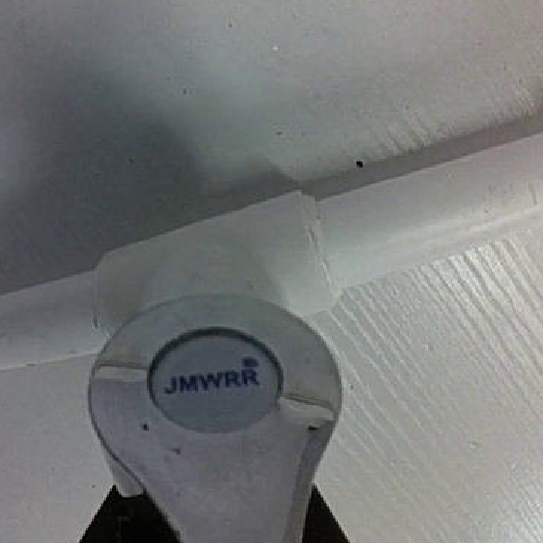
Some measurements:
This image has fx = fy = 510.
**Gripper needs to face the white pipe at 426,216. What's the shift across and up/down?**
Right: 5.3 cm, up: 3.2 cm

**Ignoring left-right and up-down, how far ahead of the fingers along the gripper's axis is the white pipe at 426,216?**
4.8 cm

